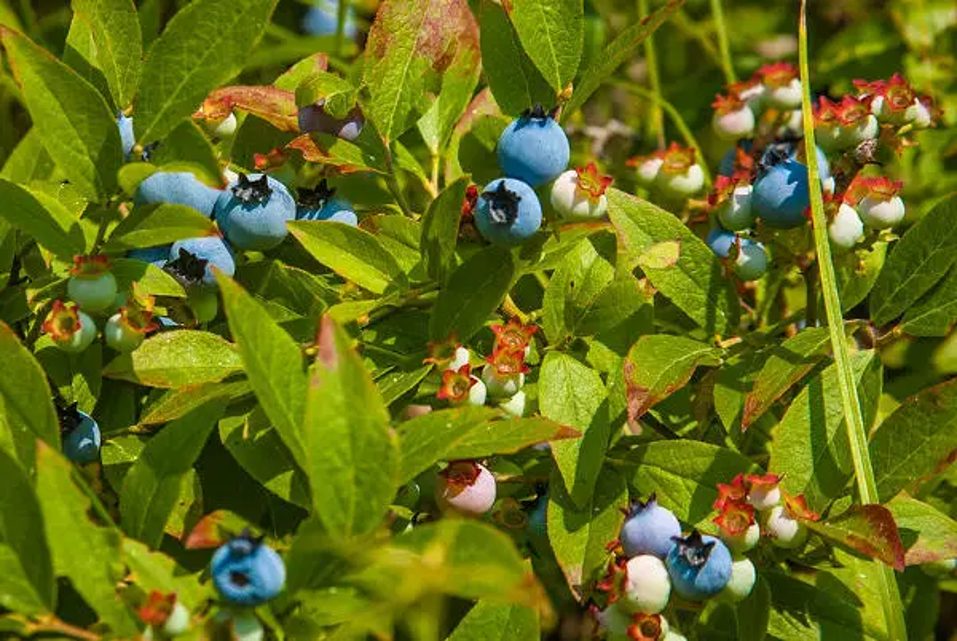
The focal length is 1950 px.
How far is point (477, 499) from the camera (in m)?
0.21
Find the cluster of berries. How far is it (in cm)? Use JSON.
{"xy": [98, 303], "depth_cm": 20.2}
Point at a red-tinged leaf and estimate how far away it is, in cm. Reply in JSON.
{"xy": [252, 104], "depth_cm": 22.7}
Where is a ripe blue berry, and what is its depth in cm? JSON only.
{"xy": [783, 187], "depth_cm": 22.1}
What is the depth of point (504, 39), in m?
0.23
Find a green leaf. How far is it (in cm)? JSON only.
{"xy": [346, 440], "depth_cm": 17.5}
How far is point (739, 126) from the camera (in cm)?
25.7
